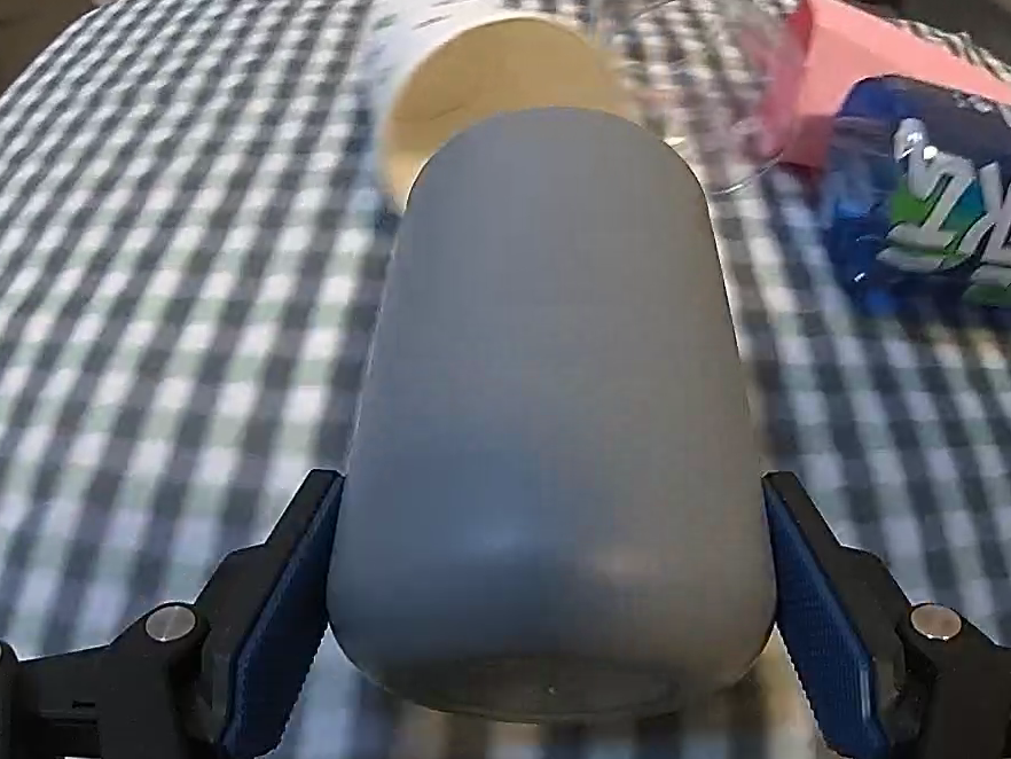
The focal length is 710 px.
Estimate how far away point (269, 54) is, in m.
0.289
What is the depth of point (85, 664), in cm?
6.3
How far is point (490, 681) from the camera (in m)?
0.084
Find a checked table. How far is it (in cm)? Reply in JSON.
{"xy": [39, 320], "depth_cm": 17.7}
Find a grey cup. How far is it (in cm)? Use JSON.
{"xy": [549, 389], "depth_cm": 9.2}
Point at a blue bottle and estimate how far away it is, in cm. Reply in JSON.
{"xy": [990, 217], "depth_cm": 17.0}
